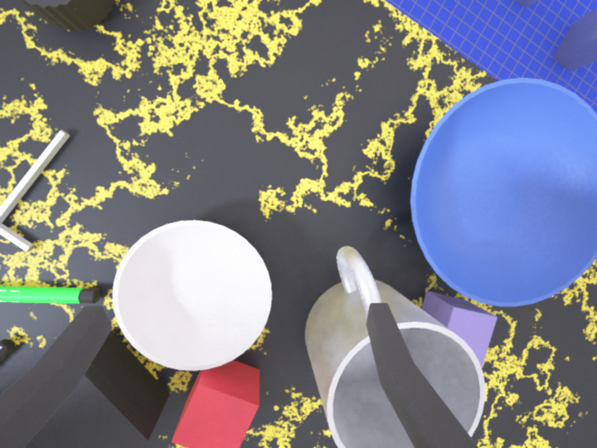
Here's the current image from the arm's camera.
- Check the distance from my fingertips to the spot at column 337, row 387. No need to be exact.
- 0.16 m.
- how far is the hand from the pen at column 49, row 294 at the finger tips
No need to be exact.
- The pen at column 49, row 294 is 0.18 m away.
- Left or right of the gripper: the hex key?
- For the hex key, it's left.
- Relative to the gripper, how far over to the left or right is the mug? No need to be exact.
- My estimate is 0.07 m right.
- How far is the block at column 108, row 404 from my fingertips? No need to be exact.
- I estimate 0.14 m.
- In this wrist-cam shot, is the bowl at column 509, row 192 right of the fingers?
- Yes
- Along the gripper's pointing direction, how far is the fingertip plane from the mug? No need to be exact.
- Around 0.07 m to go.
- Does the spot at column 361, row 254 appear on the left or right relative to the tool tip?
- From what I can see, right.
